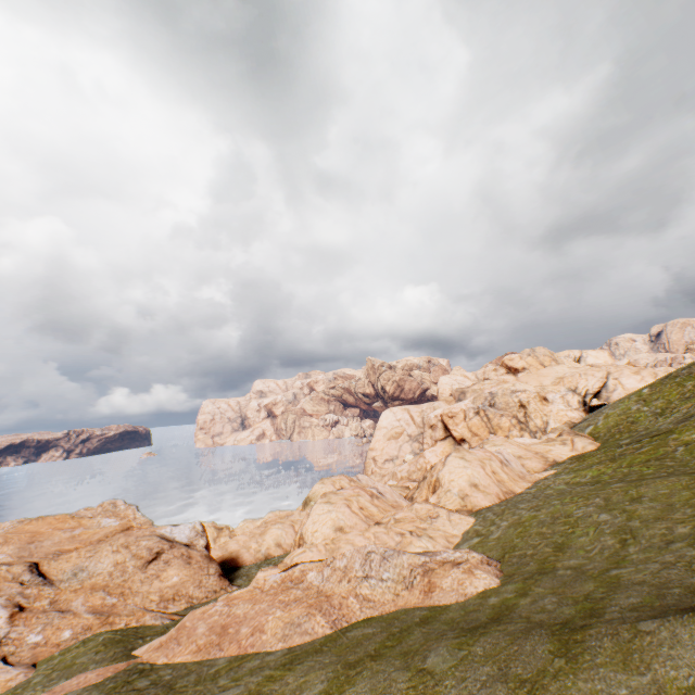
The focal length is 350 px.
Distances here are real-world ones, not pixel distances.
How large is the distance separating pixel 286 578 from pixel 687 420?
5114cm

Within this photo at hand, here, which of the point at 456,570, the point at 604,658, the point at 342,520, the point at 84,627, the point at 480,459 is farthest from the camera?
the point at 480,459

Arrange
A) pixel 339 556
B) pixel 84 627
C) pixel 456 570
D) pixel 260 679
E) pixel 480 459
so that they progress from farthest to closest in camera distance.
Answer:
pixel 480 459 → pixel 84 627 → pixel 339 556 → pixel 456 570 → pixel 260 679

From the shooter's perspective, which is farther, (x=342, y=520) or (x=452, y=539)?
(x=342, y=520)

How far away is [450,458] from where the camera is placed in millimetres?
40094

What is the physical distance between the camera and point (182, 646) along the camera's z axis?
16.4 m

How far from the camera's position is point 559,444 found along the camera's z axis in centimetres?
5544

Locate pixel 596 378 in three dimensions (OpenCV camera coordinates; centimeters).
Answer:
(5424, 674, 7562)

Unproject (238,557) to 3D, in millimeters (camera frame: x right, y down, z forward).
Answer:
(-12484, 24036, 39750)

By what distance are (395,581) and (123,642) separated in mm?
15215

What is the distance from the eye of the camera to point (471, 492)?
35375 millimetres

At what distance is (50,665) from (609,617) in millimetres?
26059

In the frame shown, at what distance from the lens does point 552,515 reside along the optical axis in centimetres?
2417

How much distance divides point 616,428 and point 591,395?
781 inches

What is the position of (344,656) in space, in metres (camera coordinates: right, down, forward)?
(-0.10, 11.22, 12.62)

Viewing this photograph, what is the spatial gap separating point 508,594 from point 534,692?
7989mm

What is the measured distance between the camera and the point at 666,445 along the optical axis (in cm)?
3419

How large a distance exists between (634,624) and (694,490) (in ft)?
58.8

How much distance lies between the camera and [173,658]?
52.1 ft

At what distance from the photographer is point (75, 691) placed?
14.4 m

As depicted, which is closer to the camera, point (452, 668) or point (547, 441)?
point (452, 668)

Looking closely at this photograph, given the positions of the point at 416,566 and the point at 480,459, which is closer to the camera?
the point at 416,566

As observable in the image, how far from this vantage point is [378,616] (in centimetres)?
1619
